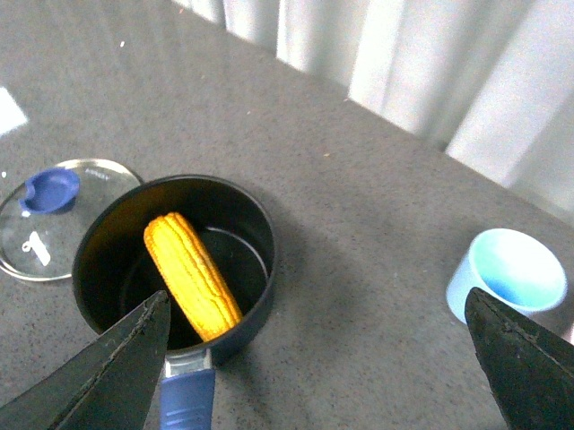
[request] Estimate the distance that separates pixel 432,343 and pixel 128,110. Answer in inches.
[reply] 20.7 in
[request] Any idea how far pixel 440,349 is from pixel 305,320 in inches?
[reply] 5.3 in
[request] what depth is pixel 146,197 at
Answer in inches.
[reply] 13.6 in
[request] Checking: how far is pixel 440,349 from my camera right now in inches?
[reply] 13.6 in
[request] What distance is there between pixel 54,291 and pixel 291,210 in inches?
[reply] 10.7 in
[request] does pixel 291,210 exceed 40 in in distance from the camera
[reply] no
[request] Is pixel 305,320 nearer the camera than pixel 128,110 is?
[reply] yes
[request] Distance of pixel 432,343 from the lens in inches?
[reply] 13.8 in
